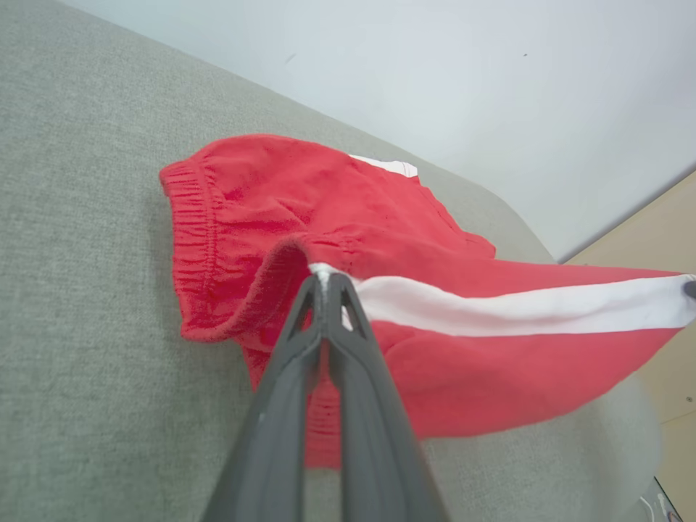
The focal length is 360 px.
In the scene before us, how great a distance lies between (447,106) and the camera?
678mm

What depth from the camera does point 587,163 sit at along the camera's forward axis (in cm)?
92.2

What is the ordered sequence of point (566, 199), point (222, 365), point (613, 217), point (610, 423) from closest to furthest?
point (222, 365)
point (610, 423)
point (566, 199)
point (613, 217)

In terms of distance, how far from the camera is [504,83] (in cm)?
67.7

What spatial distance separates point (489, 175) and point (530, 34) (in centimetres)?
29.8

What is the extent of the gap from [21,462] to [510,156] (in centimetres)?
92.0

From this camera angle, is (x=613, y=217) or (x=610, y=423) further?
(x=613, y=217)

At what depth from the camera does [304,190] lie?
247mm

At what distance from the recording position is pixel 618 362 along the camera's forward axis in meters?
0.23

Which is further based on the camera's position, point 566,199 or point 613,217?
point 613,217

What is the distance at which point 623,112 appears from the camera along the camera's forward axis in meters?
0.82

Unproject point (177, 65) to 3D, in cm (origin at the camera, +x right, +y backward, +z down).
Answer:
(-14.6, -29.2, -16.9)

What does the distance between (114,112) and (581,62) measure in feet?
2.67

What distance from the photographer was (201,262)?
15.4cm

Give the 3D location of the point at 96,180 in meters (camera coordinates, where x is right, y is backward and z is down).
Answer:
(-0.127, -0.166, -0.041)

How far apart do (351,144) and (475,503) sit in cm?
34.9

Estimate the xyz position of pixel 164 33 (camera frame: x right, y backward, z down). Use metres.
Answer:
(-0.240, -0.445, -0.301)

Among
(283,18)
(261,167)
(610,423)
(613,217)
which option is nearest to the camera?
(261,167)

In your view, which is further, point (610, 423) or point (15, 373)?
point (610, 423)

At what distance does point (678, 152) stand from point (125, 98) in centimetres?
134.3

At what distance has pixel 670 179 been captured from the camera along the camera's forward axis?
1086mm

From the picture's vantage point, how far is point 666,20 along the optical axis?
670 millimetres

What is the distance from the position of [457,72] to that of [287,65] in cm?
30.2
